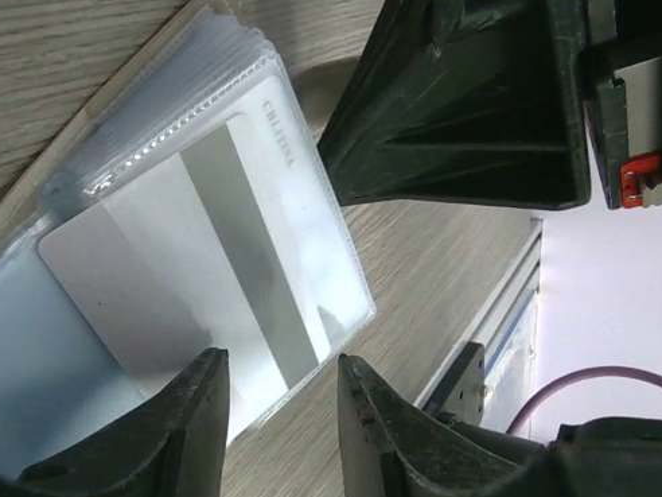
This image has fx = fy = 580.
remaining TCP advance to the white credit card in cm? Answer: About 0.7 centimetres along the axis.
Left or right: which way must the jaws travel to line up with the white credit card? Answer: Left for the white credit card.
